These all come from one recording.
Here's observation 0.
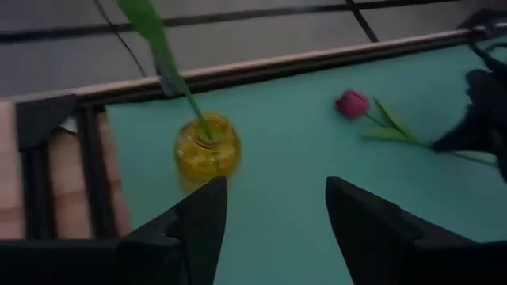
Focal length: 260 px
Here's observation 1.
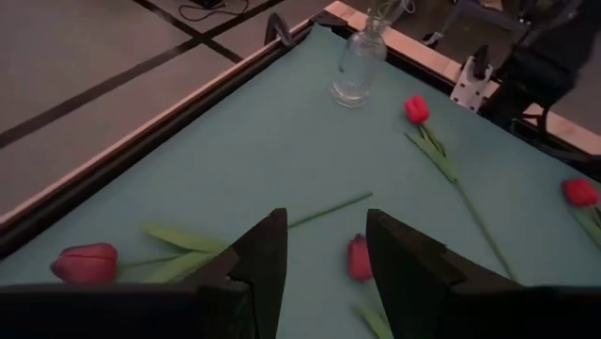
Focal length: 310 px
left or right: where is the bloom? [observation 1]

Right

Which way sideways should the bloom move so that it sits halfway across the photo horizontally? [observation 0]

Left

